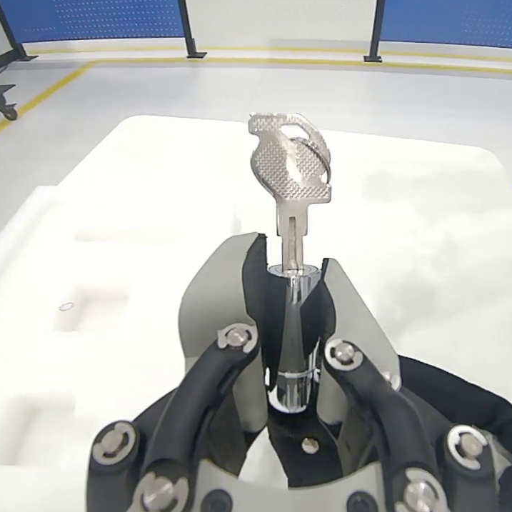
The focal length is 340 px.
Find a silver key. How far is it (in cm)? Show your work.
Position in the image: (291, 167)
Opposite edges: (287, 114), (297, 271)
Apparent span = sqrt((297 - 287)**2 + (271 - 114)**2) = 157 px
Real span ~ 5.2 cm
Depth = focal length * real span / apparent span = 340 * 5.2 / 157 = 11.3 cm
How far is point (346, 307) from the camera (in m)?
0.10
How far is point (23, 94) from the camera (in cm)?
224.4
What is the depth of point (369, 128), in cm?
190.1
